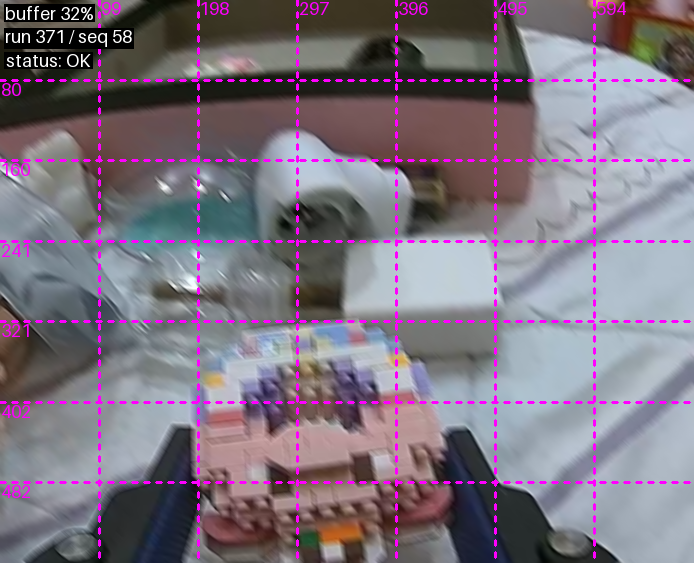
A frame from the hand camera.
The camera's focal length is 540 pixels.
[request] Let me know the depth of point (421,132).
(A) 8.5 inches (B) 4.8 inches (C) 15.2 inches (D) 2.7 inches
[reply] A
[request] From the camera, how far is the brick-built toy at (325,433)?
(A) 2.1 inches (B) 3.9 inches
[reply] B
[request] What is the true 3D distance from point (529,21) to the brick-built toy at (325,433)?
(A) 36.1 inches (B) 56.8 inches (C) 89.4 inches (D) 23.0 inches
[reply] B
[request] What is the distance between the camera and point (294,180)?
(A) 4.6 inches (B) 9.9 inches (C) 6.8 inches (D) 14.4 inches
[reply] C
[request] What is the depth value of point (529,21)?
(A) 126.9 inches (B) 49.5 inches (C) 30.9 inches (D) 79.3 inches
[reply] B
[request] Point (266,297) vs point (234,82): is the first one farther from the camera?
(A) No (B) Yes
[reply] A
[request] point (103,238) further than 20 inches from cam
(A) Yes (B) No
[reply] B
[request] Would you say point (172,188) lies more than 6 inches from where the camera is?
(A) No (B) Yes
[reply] B
